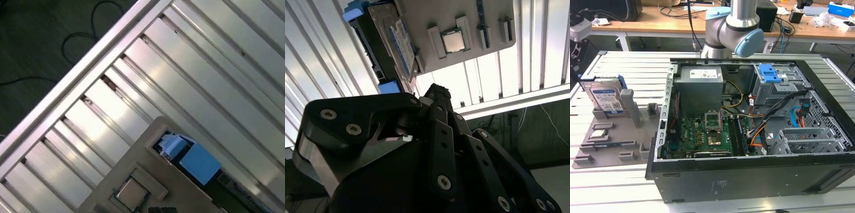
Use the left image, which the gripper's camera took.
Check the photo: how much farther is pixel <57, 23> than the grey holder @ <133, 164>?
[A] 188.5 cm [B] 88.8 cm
[B]
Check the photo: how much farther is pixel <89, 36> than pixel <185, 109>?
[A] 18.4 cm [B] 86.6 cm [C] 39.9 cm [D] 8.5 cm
[B]
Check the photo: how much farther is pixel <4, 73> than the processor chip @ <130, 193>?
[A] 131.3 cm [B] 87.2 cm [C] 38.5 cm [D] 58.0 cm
[B]
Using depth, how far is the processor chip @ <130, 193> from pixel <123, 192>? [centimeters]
1.1 cm
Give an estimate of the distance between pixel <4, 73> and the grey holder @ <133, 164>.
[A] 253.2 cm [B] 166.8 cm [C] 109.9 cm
[C]
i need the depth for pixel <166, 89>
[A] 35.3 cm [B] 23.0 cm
[A]
